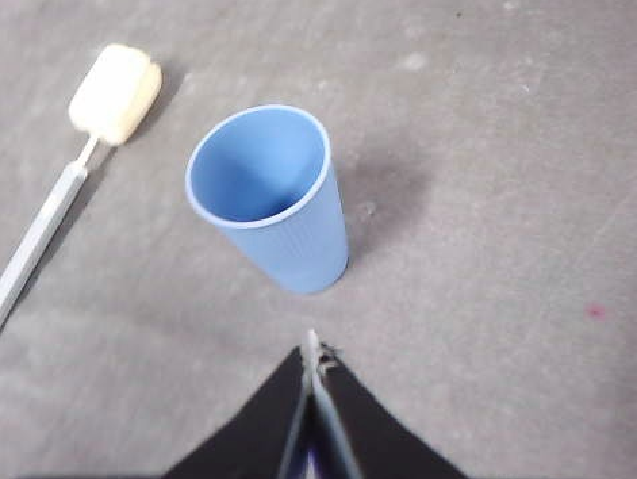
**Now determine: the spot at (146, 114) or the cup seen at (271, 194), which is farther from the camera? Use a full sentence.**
Measured from the camera, the farther of the spot at (146, 114) and the cup seen at (271, 194) is the spot at (146, 114).

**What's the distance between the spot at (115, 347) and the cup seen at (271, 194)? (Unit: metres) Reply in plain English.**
Straight-line distance, the spot at (115, 347) to the cup seen at (271, 194): 0.153 meters.

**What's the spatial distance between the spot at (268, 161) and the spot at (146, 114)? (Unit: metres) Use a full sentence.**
Going straight from the spot at (268, 161) to the spot at (146, 114) covers 0.209 meters.

